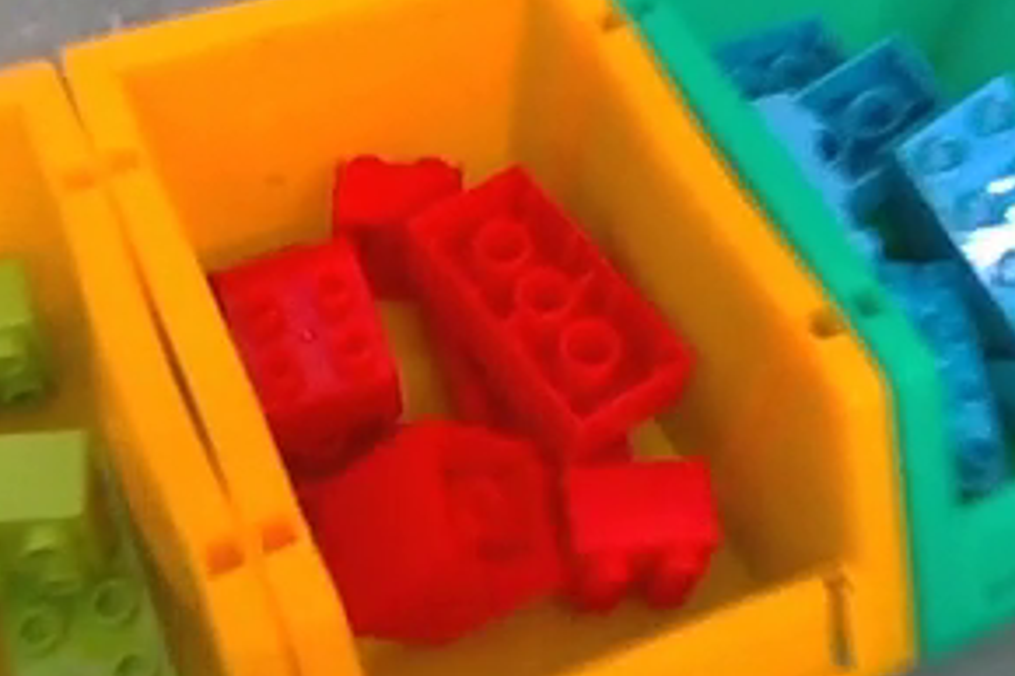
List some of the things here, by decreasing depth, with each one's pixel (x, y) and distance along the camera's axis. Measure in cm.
blue toy brick: [789, 57]; 38.0 cm
blue toy brick: [887, 89]; 35.9 cm
blue toy brick: [859, 194]; 34.2 cm
blue toy brick: [932, 295]; 33.9 cm
red toy brick: [376, 201]; 33.2 cm
red toy brick: [309, 334]; 29.8 cm
red toy brick: [565, 338]; 29.8 cm
red toy brick: [649, 530]; 28.9 cm
red toy brick: [442, 530]; 27.7 cm

